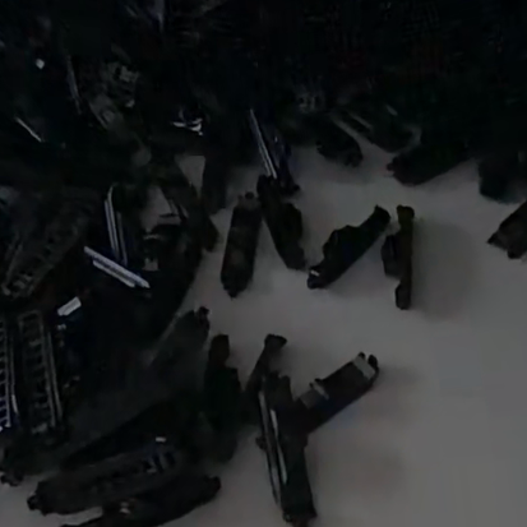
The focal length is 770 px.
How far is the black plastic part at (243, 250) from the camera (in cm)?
50.4
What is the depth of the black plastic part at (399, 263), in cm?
49.5
